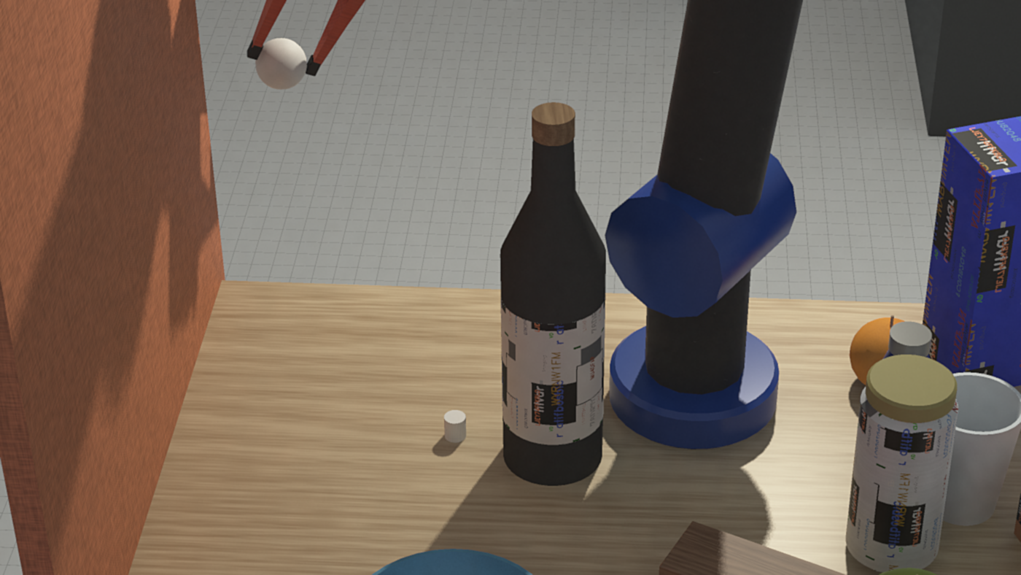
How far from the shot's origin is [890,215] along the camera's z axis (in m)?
3.09

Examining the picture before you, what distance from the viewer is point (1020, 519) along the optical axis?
1530 millimetres

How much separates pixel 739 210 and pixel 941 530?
0.27m

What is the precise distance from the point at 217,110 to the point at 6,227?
217.2 cm

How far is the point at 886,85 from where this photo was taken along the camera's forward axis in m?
3.40

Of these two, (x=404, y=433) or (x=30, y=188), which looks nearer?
(x=30, y=188)

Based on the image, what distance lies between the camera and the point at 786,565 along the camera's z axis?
4.803 feet

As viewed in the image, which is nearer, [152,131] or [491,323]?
[152,131]

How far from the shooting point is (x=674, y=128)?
1510mm

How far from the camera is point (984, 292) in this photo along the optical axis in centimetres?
161.9

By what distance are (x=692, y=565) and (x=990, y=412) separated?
0.26m

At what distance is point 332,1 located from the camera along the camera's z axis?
3653 millimetres

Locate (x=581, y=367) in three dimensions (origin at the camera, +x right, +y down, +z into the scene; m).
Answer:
(0.051, 0.058, 1.537)

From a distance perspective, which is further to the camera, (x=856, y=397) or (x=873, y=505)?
(x=856, y=397)

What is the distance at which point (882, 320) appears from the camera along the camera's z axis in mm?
1670

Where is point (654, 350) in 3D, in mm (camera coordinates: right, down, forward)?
(110, 48, 1628)

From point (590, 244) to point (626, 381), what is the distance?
0.18 meters
